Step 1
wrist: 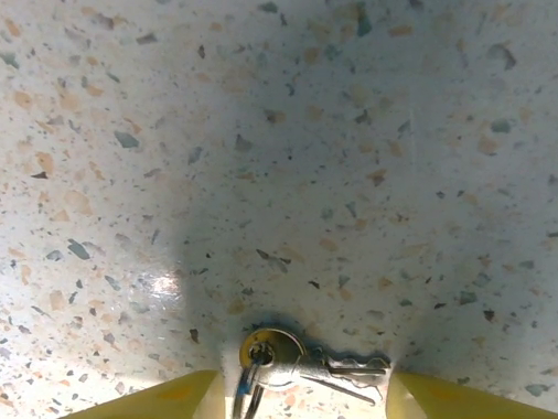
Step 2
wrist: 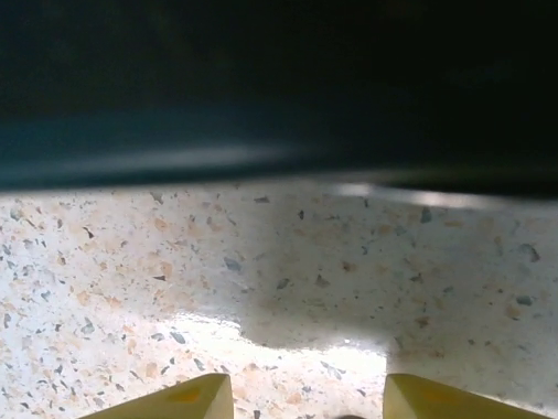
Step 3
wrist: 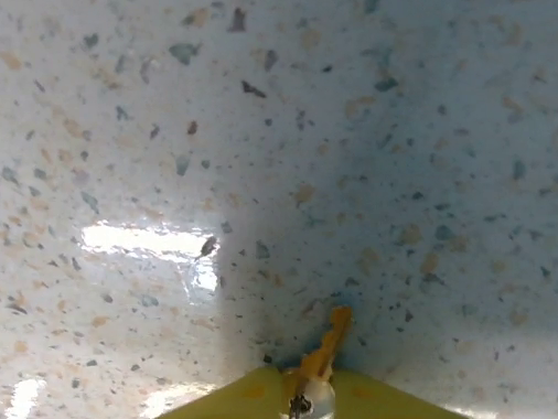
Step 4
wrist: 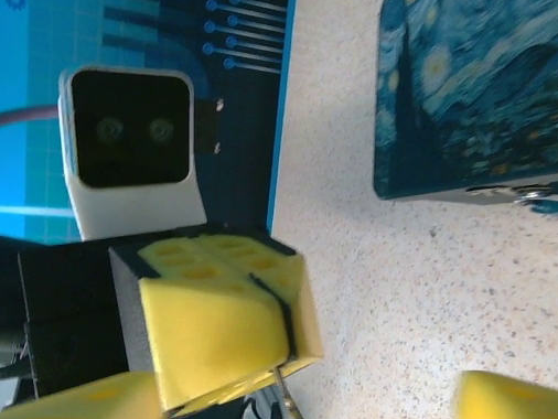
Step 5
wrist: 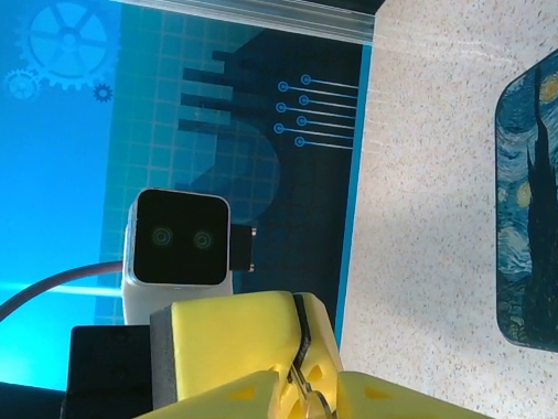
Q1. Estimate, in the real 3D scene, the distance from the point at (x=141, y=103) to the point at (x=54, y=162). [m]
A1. about 0.170 meters

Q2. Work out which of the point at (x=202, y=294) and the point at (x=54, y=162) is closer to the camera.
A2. the point at (x=202, y=294)

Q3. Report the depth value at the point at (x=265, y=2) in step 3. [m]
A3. about 0.065 meters

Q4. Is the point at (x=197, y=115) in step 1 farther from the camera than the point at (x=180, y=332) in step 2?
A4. no

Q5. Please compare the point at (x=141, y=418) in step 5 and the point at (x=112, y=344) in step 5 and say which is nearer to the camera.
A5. the point at (x=141, y=418) in step 5

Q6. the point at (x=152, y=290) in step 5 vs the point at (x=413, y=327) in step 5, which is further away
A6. the point at (x=413, y=327) in step 5

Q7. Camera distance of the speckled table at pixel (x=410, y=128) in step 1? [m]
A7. about 0.070 meters

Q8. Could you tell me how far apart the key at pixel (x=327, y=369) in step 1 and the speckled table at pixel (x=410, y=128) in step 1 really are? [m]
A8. about 0.052 meters

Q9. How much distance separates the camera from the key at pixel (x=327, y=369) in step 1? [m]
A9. about 0.089 meters

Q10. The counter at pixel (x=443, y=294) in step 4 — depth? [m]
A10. about 0.302 meters

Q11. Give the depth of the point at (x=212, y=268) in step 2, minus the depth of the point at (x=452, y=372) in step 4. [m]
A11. -0.182 meters

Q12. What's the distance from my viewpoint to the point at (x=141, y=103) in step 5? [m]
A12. about 0.739 meters

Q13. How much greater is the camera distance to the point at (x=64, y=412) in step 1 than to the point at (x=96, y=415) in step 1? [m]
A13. about 0.036 meters

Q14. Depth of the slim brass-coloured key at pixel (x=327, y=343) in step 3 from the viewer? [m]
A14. about 0.085 meters

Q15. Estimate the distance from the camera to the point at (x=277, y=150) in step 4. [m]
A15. about 0.809 meters

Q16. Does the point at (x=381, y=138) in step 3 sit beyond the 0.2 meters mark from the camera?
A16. no

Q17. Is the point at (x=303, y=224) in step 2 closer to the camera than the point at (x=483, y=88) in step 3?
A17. no

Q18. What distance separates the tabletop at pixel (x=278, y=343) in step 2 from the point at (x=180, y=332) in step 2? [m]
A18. about 0.026 meters

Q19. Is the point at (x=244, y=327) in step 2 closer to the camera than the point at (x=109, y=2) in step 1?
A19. no

